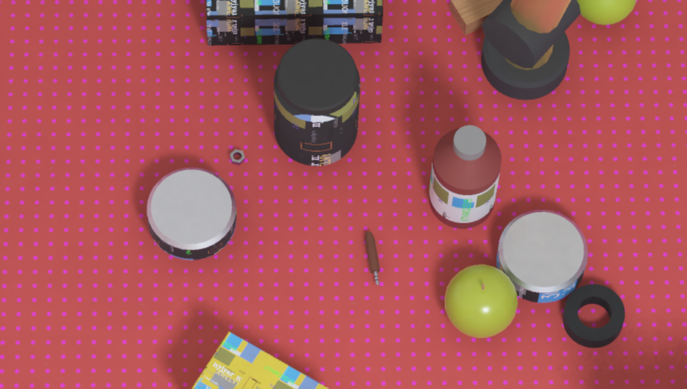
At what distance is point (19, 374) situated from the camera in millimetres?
2903

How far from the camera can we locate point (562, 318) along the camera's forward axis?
2.937 metres

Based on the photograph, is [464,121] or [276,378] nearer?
[276,378]

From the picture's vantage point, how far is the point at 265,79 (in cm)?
302.9

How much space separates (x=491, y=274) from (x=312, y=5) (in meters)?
0.323

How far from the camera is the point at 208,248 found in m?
2.929

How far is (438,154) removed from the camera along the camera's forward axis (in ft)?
9.481

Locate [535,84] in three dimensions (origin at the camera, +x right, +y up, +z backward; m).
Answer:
(0.187, 0.106, -2.996)

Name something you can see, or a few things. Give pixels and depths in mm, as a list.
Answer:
- bottle [464,177]: 2877 mm
- jar [316,102]: 2879 mm

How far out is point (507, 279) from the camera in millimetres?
2896

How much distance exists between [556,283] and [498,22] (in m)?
0.252

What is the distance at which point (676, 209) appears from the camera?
2.983 m

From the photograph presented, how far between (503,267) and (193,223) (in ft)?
0.974

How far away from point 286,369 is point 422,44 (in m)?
0.397

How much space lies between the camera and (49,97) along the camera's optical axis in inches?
118.78

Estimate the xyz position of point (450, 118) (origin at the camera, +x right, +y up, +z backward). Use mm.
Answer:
(105, 74, -3016)
